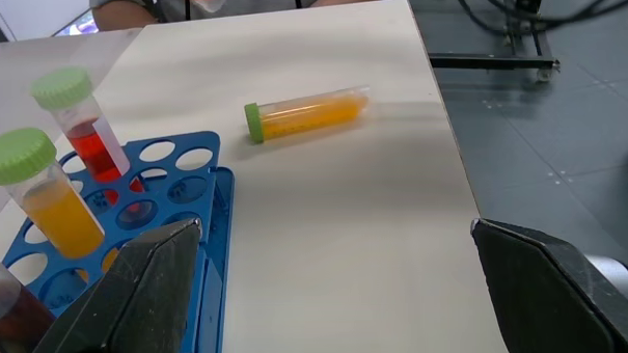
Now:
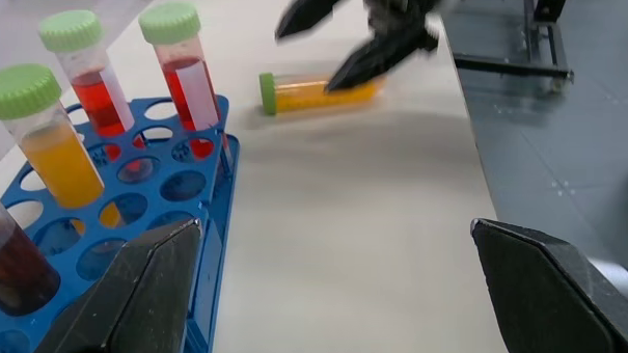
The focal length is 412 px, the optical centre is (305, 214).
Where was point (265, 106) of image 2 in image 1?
[252, 135]
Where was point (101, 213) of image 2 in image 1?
[103, 261]
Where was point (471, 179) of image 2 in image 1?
[458, 190]
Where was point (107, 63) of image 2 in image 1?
[99, 114]
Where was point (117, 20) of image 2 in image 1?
[104, 60]
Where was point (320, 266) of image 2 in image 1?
[318, 291]
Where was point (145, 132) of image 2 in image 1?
[142, 173]
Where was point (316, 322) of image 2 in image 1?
[318, 347]
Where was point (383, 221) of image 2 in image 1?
[376, 241]
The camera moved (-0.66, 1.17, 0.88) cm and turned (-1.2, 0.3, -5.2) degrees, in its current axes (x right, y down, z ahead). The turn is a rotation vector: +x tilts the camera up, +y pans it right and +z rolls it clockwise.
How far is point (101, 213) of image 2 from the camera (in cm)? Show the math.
In image 1: (103, 261)
Lens distortion: small
Without the rotation = (103, 261) rotated by (1.2, -0.3, 5.2) degrees = (98, 234)
Parallax in y = 234 - 213 = 21 px
Pixels from centre = 234 - 214 = 20 px
Depth = (focal length * move down - pixels from centre * move ahead) / parallax = (412 * 1.17 - 20 * 0.88) / 21 = (482.04 - 17.6) / 21 = 464.44 / 21 = 22.1 cm
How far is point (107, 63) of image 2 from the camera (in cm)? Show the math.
In image 1: (99, 114)
Lens distortion: small
Without the rotation = (99, 114) rotated by (1.2, -0.3, 5.2) degrees = (105, 86)
Parallax in y = 86 - 63 = 23 px
Pixels from centre = 86 - 214 = -128 px
Depth = (focal length * move down - pixels from centre * move ahead) / parallax = (412 * 1.17 - (-128) * 0.88) / 23 = (482.04 - (-112.64)) / 23 = 594.68 / 23 = 25.9 cm
